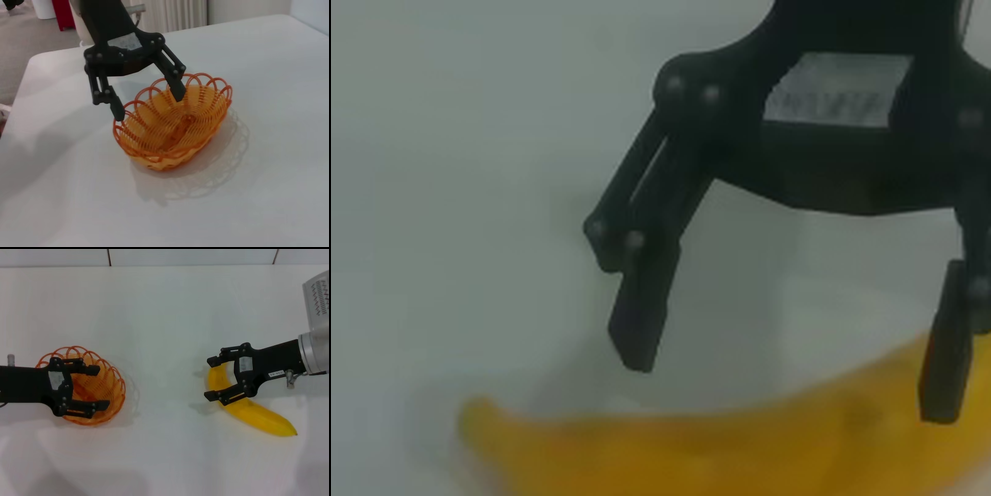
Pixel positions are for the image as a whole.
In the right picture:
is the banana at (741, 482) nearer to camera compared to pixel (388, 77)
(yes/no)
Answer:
Yes.
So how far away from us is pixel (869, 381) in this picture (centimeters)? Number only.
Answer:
41.9
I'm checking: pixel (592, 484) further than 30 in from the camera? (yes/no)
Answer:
No.
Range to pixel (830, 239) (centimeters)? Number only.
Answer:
54.7
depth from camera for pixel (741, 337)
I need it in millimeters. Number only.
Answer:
487
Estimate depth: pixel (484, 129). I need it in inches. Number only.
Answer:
24.5
